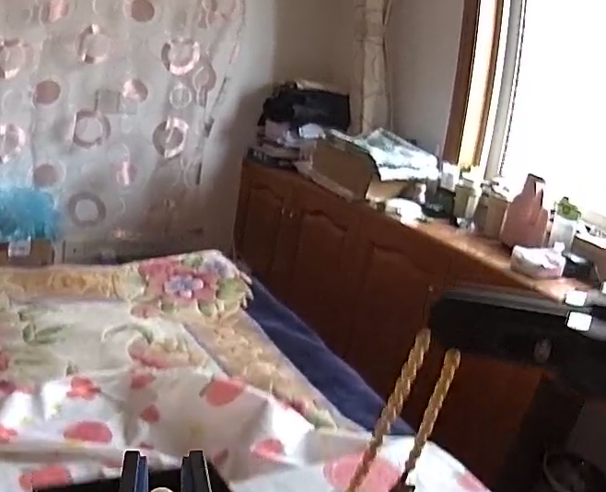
the camera and point (201, 198) more than 20 feet apart? No
What's the camera's distance to point (545, 40)? 6.2 feet
What depth would a depth sensor at the camera report for point (89, 141)? 6.6 feet
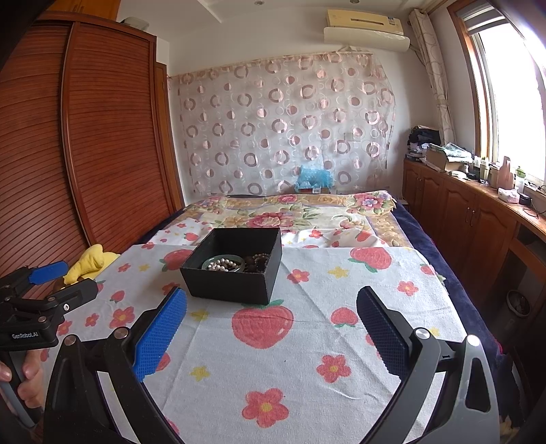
the camera and point (222, 214) more than 2 feet apart? Yes
What's the camera's distance to point (291, 339)? 0.7 feet
What depth would a depth sensor at the camera report for point (132, 123)? 3.1 feet
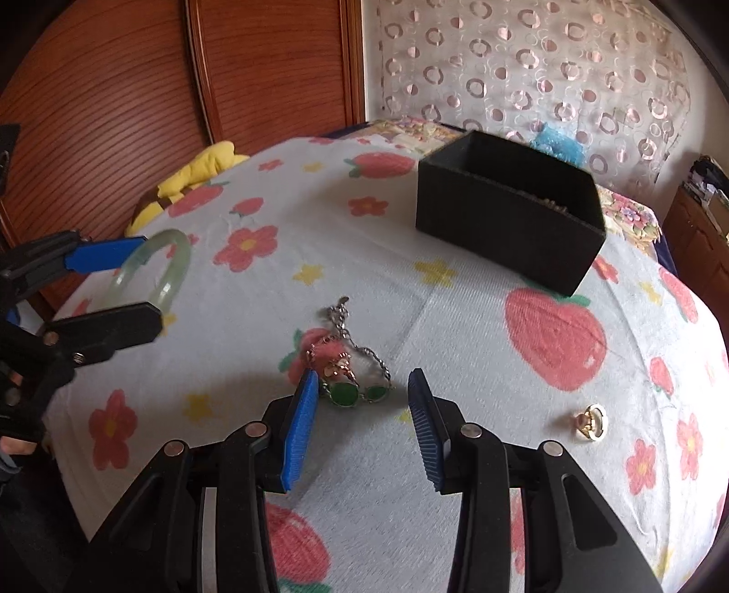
the camera and point (480, 206) more than 0.21 feet apart? Yes
What's the camera's distance to point (373, 528)? 0.3 feet
What depth would a depth sensor at the camera report for point (264, 240)? 0.7 feet
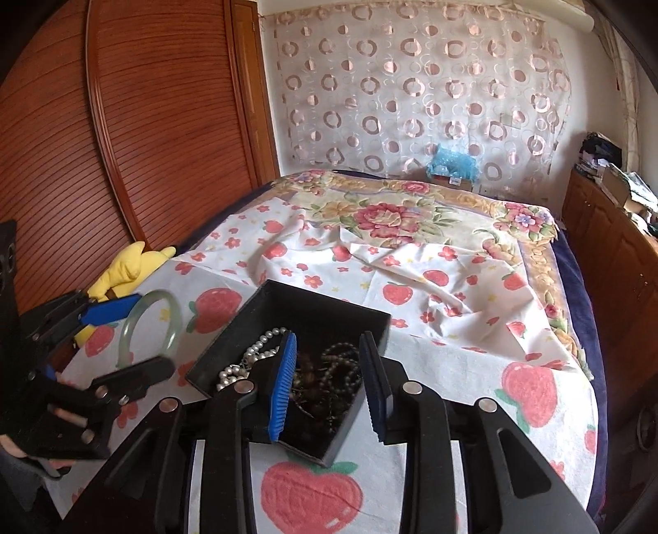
the camera and point (428, 332) more than 0.7 feet apart? Yes
What's the camera's distance to point (205, 272)? 1.2 feet
What depth would a depth sensor at the camera report for point (320, 418)? 0.6 feet
